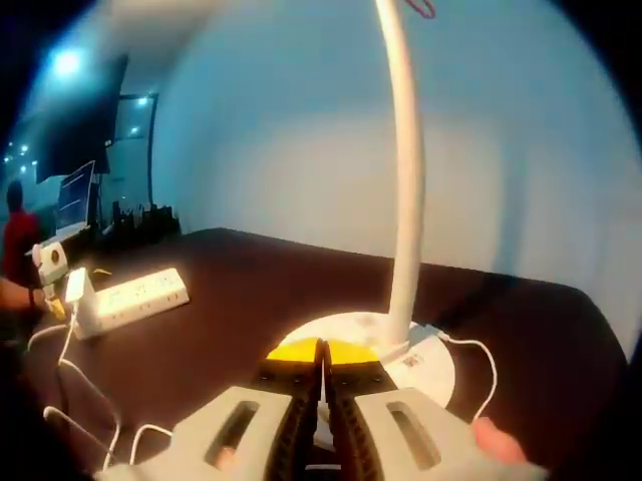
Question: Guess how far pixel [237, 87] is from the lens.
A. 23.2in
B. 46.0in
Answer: A

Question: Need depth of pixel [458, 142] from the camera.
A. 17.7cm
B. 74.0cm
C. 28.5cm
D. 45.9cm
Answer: C

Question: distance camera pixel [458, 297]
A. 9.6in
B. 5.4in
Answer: A

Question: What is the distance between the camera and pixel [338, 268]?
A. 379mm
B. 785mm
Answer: A

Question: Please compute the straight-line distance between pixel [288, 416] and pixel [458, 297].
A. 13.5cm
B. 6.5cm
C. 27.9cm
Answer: C

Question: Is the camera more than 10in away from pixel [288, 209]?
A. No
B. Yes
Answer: B

